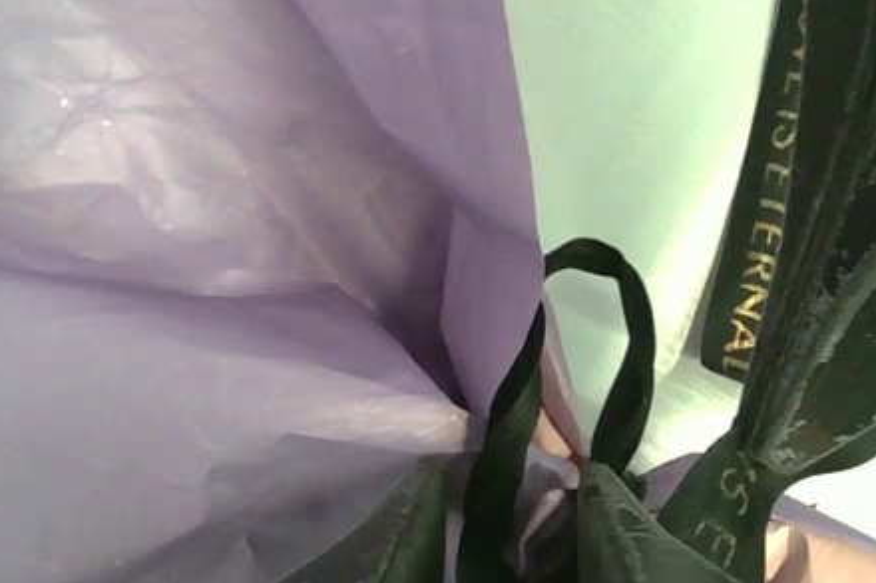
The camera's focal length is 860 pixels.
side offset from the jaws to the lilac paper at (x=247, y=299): Left: 4.9 cm
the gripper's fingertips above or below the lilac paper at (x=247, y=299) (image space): Below
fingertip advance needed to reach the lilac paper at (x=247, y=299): 3.3 cm
